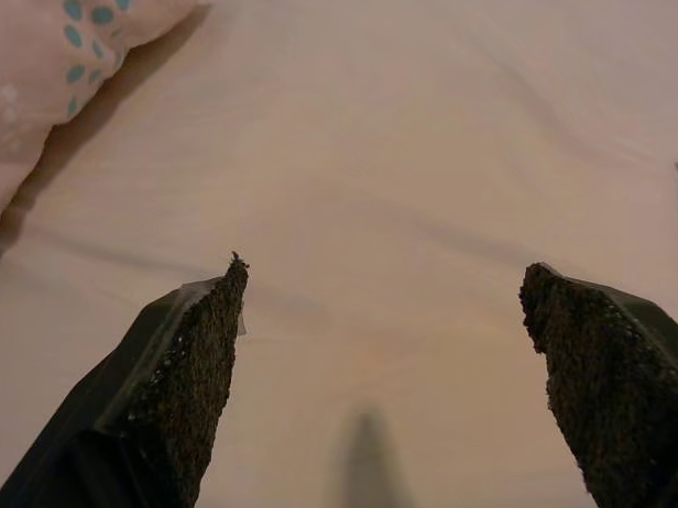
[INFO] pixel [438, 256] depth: 21.9 cm.
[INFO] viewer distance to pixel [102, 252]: 24.1 cm.
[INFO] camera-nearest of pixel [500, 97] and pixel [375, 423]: Pixel [375, 423].
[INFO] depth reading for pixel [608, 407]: 7.5 cm.
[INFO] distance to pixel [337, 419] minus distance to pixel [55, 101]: -7.0 cm.
